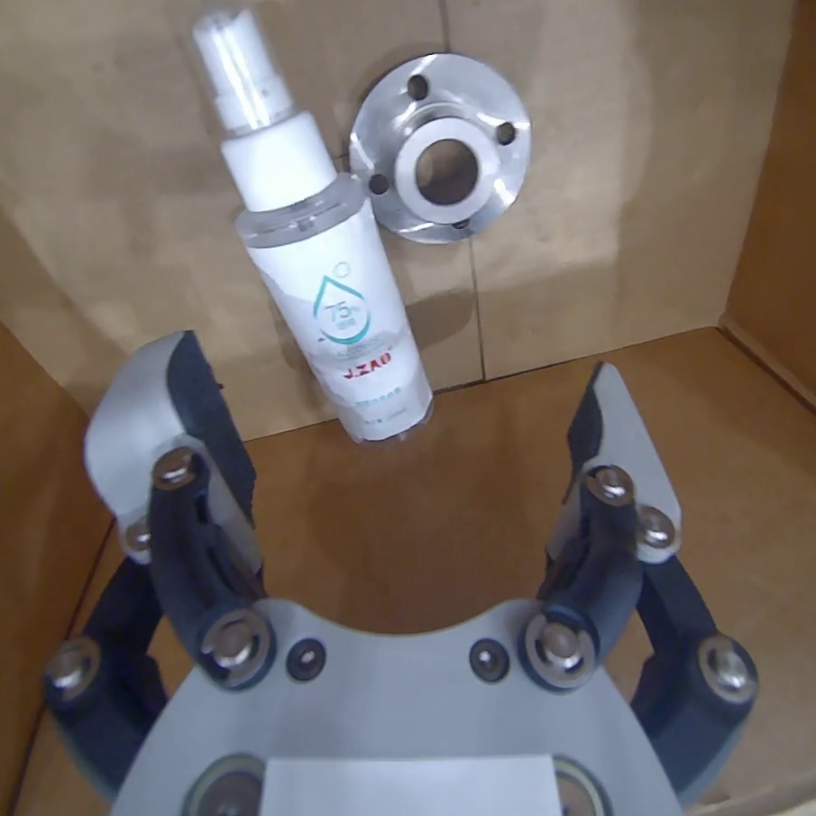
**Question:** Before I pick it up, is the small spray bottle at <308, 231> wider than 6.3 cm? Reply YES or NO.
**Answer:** NO

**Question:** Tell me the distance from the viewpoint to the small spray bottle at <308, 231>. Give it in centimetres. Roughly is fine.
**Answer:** 12 cm from the camera.

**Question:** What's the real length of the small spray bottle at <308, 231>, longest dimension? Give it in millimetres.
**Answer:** It's 139 mm long.

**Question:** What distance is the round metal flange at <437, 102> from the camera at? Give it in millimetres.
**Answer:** Roughly 121 mm.

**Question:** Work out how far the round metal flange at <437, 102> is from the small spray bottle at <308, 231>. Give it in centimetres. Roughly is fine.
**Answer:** About 5 cm.

